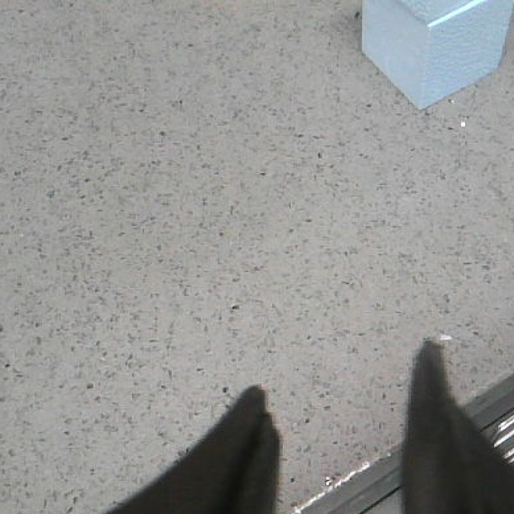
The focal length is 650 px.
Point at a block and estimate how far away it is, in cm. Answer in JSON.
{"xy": [432, 58], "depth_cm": 34.6}
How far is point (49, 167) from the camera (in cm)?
35.5
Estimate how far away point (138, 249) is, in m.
0.330
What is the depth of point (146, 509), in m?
0.078
